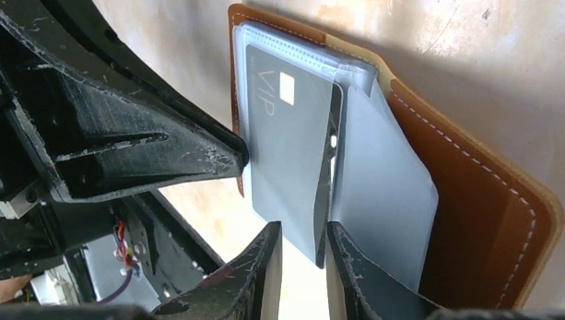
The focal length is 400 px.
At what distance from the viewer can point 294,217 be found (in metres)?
0.177

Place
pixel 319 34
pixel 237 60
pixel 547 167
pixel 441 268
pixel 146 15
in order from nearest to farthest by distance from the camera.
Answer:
pixel 547 167, pixel 441 268, pixel 319 34, pixel 237 60, pixel 146 15

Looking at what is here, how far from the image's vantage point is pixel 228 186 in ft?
0.815

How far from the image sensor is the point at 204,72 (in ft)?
0.752

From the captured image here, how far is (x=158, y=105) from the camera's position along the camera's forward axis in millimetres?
174

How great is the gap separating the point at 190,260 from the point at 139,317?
319mm

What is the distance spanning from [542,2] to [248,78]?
11.0 centimetres

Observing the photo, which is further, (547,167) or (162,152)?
(162,152)

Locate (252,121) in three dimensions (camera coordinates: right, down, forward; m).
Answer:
(-0.013, -0.017, 0.180)

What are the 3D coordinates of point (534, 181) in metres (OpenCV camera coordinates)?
(0.067, 0.006, 0.101)

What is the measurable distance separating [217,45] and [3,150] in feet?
0.347

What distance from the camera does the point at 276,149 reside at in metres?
0.171

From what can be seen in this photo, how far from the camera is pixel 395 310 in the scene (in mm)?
70

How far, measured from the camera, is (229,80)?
8.29 inches

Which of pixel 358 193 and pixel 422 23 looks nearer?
pixel 422 23

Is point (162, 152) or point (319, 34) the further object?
point (162, 152)

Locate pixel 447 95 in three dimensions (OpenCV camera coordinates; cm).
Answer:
(4.9, -1.9, 11.5)

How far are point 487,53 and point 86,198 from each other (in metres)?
0.174

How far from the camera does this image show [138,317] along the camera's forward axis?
1.49 inches

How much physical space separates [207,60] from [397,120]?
0.425ft

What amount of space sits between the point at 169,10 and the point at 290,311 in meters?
0.190

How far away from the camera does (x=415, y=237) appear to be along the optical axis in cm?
11.6

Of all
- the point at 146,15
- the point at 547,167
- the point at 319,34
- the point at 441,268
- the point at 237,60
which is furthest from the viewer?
the point at 146,15
